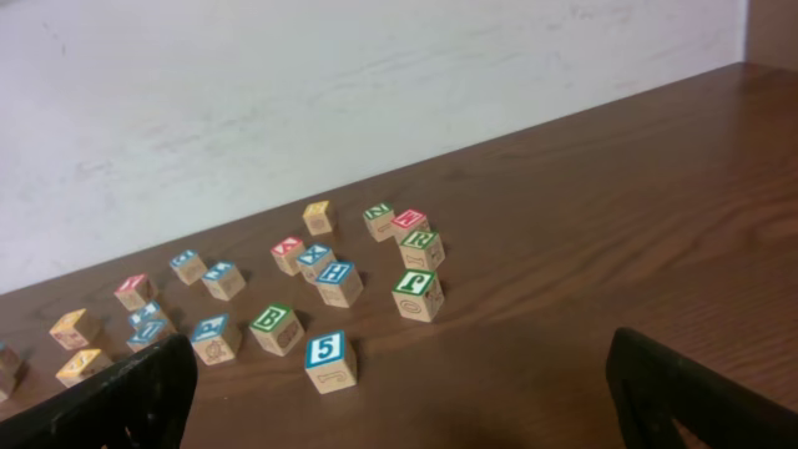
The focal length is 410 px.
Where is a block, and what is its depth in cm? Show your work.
Location: (331, 362)
Endpoints: (322, 335), (338, 389)
Size in the image = sqrt((338 - 322)**2 + (389 - 335)**2) = 56 px
True size ~ 4.1 cm
Distance = focal length * true size / size in the image = 410 * 4.1 / 56 = 30.0 cm
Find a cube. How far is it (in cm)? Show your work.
Location: (417, 291)
Endpoints: (393, 295), (442, 295)
Size in the image = 442 - 393 = 49 px
True size ~ 4.1 cm
Distance = focal length * true size / size in the image = 410 * 4.1 / 49 = 34.3 cm
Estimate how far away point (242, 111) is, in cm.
55.8
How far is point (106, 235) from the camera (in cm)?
62.9
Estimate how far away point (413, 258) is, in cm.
38.9
